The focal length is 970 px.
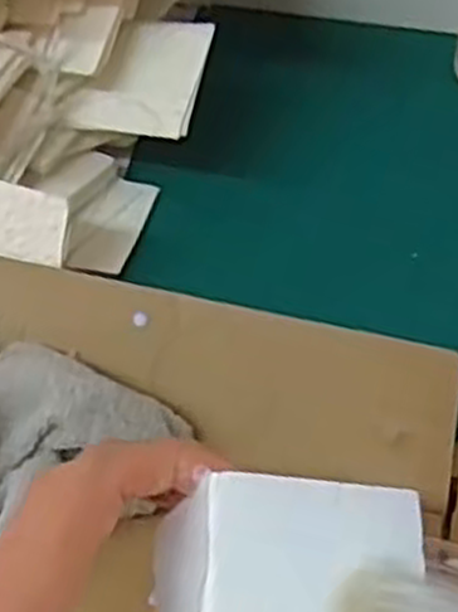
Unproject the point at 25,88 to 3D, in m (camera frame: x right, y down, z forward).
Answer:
(-0.105, -0.113, 0.522)

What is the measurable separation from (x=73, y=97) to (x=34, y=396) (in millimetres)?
182

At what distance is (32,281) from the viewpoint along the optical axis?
1.616 feet

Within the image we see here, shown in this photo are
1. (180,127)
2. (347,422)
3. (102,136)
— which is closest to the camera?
(347,422)

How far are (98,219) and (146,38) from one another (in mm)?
102

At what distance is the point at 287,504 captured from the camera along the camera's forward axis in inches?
10.68

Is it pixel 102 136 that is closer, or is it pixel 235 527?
pixel 235 527

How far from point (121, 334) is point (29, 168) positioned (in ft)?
0.389

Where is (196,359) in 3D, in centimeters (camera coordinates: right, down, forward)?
(-1.6, 2.7, 48.2)

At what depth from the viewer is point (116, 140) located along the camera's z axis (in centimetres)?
57.4

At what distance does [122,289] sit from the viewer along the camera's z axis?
48.6 cm

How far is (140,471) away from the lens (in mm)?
278

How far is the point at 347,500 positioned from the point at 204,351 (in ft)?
0.698

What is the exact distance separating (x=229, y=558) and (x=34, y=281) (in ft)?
0.863

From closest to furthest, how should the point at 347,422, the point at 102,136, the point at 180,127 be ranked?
the point at 347,422 → the point at 180,127 → the point at 102,136

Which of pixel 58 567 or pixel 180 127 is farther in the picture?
pixel 180 127

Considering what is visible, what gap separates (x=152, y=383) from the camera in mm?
482

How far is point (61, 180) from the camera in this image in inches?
21.93

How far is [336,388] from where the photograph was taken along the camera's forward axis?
466mm

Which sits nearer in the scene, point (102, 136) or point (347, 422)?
point (347, 422)

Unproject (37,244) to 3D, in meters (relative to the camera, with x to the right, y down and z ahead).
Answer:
(-0.095, -0.030, 0.492)

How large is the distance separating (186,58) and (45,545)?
32.4 centimetres

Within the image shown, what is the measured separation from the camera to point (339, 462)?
1.521ft
